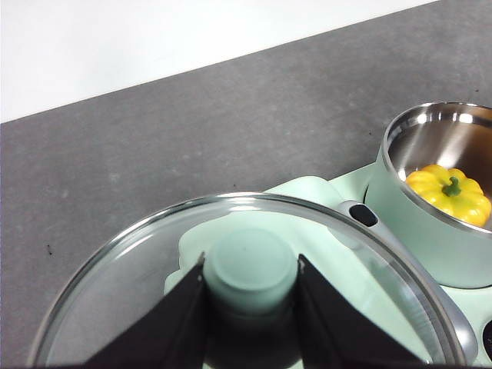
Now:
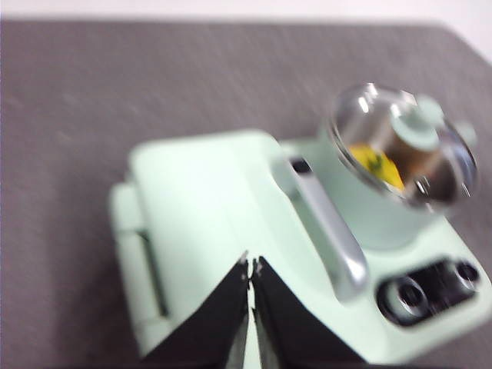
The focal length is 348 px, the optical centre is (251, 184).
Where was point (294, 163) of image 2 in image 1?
[353, 213]
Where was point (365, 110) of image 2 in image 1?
[425, 127]
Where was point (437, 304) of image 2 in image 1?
out of view
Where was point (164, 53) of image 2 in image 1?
[196, 106]
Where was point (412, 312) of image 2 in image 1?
out of view
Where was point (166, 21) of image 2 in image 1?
[193, 73]
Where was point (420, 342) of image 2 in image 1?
out of view
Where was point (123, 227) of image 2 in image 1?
hidden
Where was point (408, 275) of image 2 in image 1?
out of view
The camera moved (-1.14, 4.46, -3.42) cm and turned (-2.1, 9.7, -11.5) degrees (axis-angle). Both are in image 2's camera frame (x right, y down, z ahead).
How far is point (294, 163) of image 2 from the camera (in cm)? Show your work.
Match in image 1: (353, 213)
Lens distortion: small
Without the rotation = (353, 213) rotated by (2.1, -9.7, 11.5) degrees = (285, 213)
Shift in y = 213 - 163 = 50 px
Pixels from centre = 213 - 184 = 29 px
Depth = (focal length * move down - pixels from centre * move ahead) / shift = (348 * 4.46 - 29 * (-3.42)) / 50 = (1552.08 - (-99.18)) / 50 = 1651.26 / 50 = 33.0 cm
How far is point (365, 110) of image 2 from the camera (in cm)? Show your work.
Match in image 1: (425, 127)
Lens distortion: small
Without the rotation = (425, 127) rotated by (2.1, -9.7, 11.5) degrees = (366, 146)
Shift in y = 146 - 110 = 36 px
Pixels from centre = 146 - 184 = -38 px
Depth = (focal length * move down - pixels from centre * move ahead) / shift = (348 * 4.46 - (-38) * (-3.42)) / 36 = (1552.08 - 129.96) / 36 = 1422.12 / 36 = 39.5 cm
